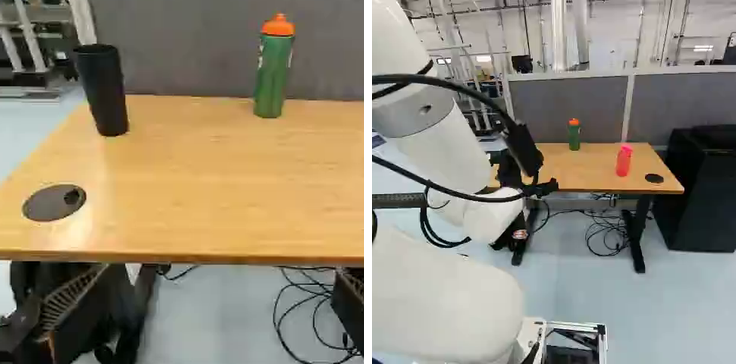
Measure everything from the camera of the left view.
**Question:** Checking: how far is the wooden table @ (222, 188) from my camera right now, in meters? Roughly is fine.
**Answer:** 0.49 meters

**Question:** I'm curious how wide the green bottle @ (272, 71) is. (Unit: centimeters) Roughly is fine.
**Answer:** 7 centimeters

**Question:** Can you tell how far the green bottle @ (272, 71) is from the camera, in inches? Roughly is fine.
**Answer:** 25 inches

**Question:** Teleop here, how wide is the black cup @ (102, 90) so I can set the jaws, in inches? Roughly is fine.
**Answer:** 3 inches

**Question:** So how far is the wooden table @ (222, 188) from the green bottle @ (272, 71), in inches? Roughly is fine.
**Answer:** 13 inches

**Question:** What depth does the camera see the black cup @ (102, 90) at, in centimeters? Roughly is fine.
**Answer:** 54 centimeters

